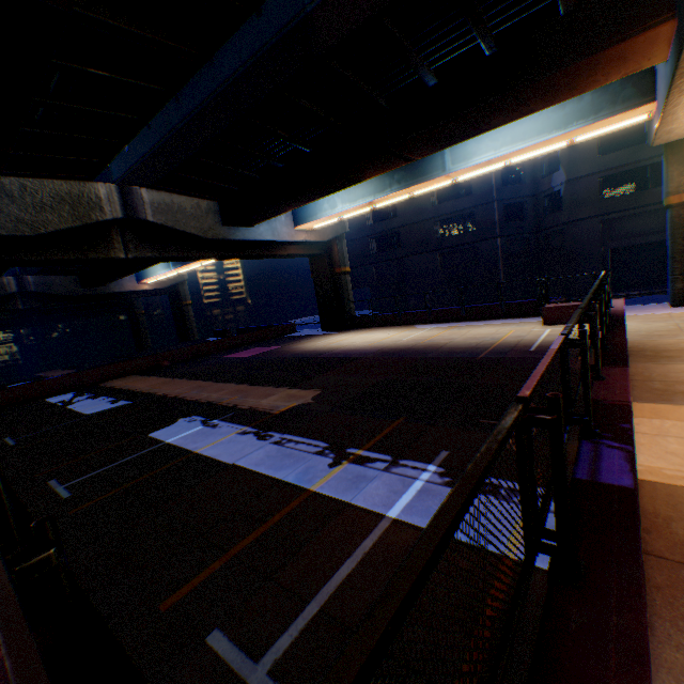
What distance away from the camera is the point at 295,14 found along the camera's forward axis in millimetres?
9047

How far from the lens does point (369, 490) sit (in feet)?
17.6

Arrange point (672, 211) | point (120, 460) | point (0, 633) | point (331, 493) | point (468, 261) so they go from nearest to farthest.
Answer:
point (0, 633)
point (331, 493)
point (120, 460)
point (672, 211)
point (468, 261)

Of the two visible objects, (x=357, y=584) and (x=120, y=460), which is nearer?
(x=357, y=584)

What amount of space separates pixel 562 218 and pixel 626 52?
21464 millimetres

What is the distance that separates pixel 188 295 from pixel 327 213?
3026 cm

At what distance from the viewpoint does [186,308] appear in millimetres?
44062

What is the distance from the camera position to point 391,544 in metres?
4.16

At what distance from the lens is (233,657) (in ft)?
10.2

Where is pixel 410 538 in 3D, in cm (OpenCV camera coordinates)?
(85, 242, 422)

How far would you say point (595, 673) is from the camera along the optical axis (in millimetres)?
1781

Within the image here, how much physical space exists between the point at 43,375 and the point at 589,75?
130 ft

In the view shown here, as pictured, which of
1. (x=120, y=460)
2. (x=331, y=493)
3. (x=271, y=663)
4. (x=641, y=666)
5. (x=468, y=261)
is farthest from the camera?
(x=468, y=261)

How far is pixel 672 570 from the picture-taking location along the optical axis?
129 inches

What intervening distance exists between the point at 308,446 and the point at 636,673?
597 cm

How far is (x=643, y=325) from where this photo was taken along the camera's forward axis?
1321 centimetres

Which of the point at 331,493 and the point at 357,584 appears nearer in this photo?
the point at 357,584

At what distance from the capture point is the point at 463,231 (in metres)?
31.2

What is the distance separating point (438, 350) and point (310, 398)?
665 cm

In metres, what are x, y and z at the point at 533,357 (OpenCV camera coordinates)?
(6.30, 0.51, 11.23)

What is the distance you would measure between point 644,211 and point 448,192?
14.6 m

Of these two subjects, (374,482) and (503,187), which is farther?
(503,187)

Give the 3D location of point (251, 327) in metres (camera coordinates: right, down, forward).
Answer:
(-9.54, -1.52, 36.12)
